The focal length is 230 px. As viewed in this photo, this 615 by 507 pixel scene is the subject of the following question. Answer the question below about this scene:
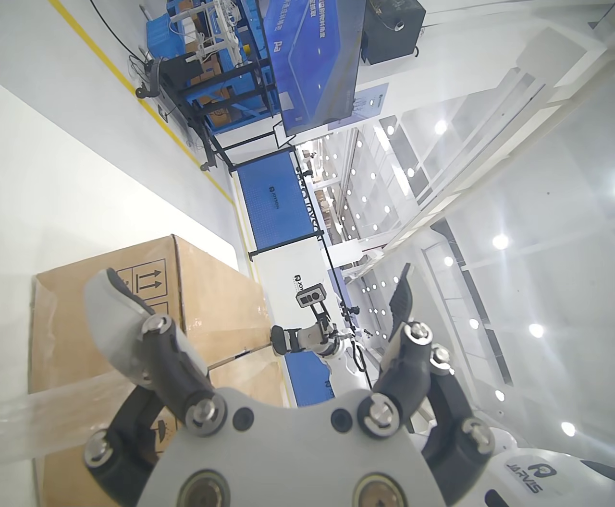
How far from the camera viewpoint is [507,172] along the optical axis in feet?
11.948

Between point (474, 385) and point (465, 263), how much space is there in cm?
267.3

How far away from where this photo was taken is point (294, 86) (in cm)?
206.0

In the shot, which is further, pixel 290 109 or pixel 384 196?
pixel 384 196

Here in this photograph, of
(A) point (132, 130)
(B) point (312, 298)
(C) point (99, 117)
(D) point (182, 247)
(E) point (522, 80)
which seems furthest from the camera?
(E) point (522, 80)

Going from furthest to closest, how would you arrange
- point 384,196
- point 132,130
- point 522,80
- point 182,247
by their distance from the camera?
point 384,196 > point 522,80 > point 132,130 > point 182,247

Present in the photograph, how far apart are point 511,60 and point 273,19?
12.129 feet

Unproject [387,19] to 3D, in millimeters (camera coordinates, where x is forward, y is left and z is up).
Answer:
(2449, -1078, 2754)

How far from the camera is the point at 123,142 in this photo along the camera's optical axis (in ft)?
4.514

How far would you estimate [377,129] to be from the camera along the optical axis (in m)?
4.782

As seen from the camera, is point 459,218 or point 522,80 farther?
point 459,218

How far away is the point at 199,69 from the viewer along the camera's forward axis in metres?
1.953

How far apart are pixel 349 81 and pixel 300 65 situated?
0.581 metres

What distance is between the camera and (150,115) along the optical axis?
177.1 cm

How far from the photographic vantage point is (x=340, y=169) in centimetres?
597.9

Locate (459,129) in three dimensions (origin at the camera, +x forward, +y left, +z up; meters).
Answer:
(4.014, -3.016, 2.341)

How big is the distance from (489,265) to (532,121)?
95.53 inches

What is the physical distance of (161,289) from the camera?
0.621ft

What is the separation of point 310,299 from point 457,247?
544.2 centimetres

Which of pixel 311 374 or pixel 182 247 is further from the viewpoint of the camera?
pixel 311 374

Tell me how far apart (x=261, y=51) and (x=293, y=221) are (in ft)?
6.509

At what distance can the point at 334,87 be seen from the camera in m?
2.190

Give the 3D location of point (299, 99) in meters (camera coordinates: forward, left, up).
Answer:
(2.214, -0.052, 1.553)
